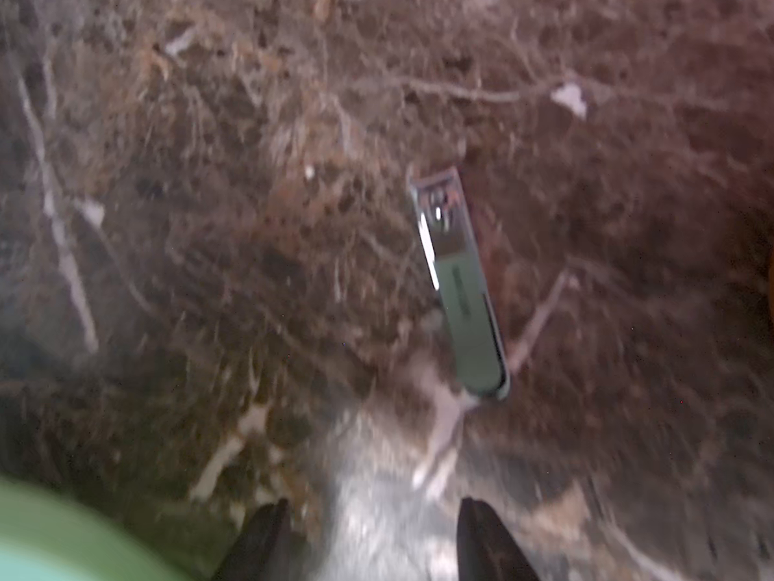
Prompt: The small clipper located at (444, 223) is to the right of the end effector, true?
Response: yes

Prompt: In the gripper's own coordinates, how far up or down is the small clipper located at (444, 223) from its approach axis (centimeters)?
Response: You'd move 5.0cm up.

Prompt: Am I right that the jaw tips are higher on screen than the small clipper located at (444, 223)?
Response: No.

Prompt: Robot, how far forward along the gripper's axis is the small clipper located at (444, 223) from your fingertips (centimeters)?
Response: Looks like 4.3cm.

